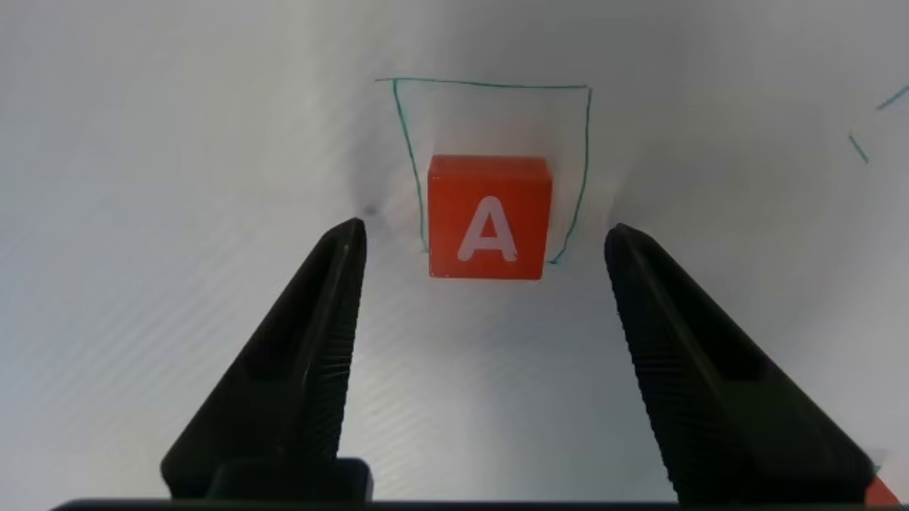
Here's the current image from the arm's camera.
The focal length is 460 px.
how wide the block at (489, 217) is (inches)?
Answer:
roughly 1 in
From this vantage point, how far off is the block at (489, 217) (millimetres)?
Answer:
113 mm, roughly.
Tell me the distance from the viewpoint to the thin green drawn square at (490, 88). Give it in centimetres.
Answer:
Estimated at 11 cm.
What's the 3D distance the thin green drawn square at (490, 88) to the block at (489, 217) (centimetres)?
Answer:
The distance is about 3 cm.
